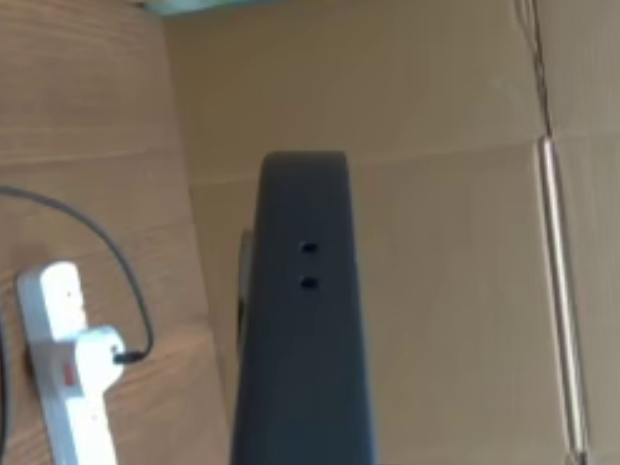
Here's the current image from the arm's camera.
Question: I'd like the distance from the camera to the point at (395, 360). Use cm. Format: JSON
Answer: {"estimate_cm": 100.2}

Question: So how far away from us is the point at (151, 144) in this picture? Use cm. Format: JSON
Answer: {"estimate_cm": 93.9}

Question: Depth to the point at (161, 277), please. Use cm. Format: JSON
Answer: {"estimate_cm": 91.6}

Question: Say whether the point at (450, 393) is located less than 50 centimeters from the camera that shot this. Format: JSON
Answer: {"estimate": false}

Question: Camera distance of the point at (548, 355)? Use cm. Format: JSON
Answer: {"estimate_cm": 96.3}

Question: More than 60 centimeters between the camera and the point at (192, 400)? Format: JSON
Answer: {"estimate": true}

